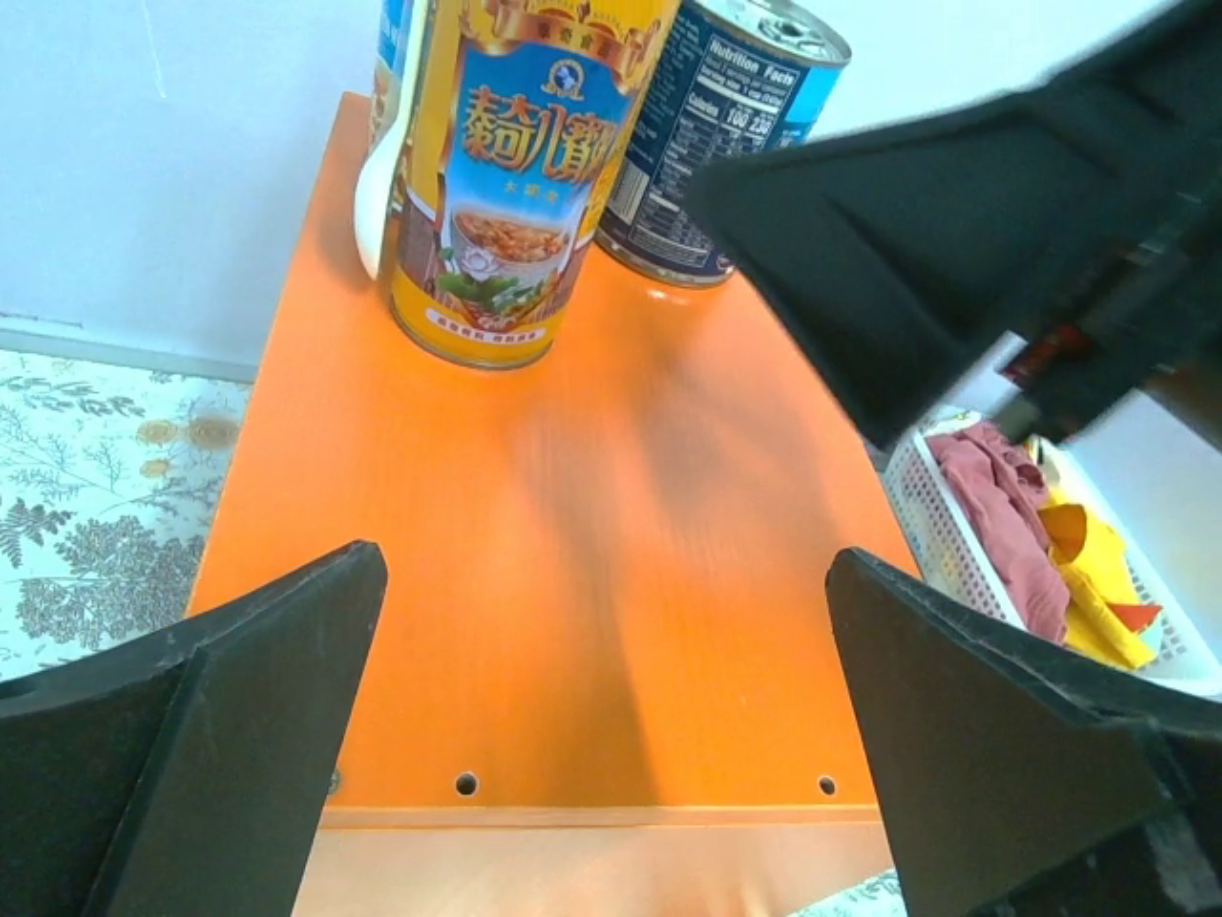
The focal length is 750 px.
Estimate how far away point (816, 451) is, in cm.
30.4
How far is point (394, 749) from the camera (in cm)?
17.2
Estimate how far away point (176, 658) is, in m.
0.087
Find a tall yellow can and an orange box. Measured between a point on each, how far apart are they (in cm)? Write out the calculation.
Tall yellow can: at (531, 86), depth: about 19.5 cm
Orange box: at (613, 520), depth: about 24.2 cm
Gap across the image: about 12.0 cm
Depth gap = 24.2 - 19.5 = 4.7 cm
Distance = sqrt(gap across the image^2 + depth gap^2) = sqrt(12.0^2 + 4.7^2) = 12.9 cm
